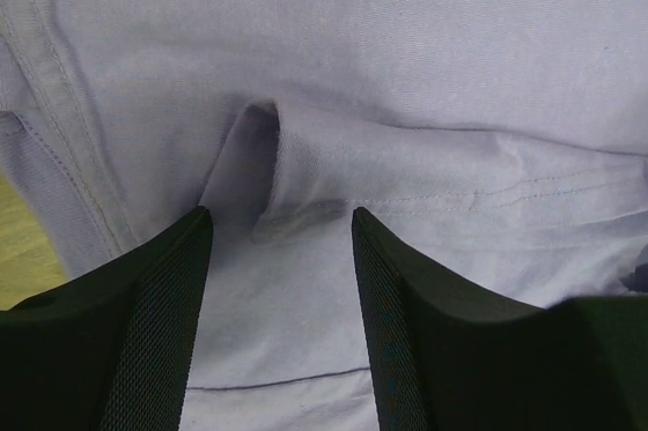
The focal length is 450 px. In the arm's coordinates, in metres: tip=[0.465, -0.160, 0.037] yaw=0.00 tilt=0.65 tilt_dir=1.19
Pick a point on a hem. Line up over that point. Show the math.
Hem: pixel (280, 216)
Spot straight below the gripper: (278, 216)
Error right in the image ≈ 0.000 m
Error up in the image ≈ 0.000 m
Image right, in the arm's axes = (cos(yaw), sin(yaw)) = (cos(0.00), sin(0.00)) = (1.000, 0.000)
Image up, in the arm's axes = (-sin(yaw), cos(yaw)) = (0.000, 1.000)
Move = error right · image right + error up · image up = 0.000 · (1.000, 0.000) + 0.000 · (0.000, 1.000) = (0.000, 0.000) m
Goal = tip + move = (0.465, -0.160) + (0.000, 0.000) = (0.465, -0.160) m
Length of the move = √(0.000² + 0.000²) = 0.000 m
Lined up already (within 0.02 m)? 0.000 < 0.02, so yes
